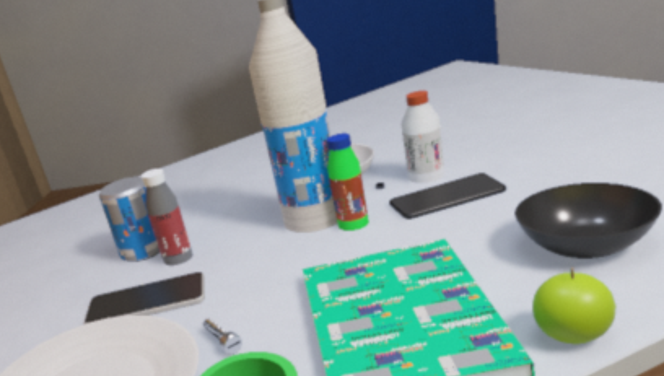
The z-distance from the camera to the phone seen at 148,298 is 32.0 inches.
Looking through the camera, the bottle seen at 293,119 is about 34.3 inches away.
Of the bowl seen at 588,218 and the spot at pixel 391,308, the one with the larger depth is the bowl seen at 588,218.
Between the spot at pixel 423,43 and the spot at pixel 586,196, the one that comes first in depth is the spot at pixel 586,196.
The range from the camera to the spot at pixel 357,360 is 24.4 inches.
